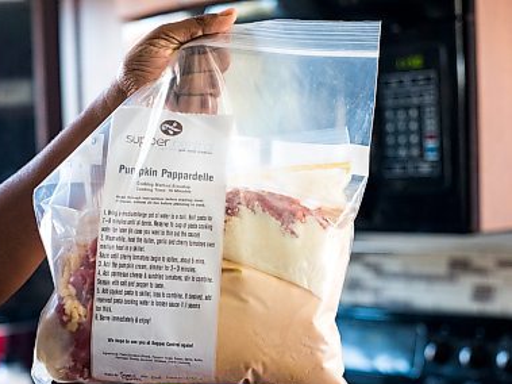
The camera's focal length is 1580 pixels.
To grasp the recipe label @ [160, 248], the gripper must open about 0.10 metres.
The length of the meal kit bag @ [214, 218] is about 0.36 metres.
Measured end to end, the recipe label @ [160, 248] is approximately 0.22 metres.
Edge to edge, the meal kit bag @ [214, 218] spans 0.25 metres.
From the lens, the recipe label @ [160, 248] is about 1.30 metres away.
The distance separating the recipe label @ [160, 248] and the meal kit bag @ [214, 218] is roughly 0.05 metres.
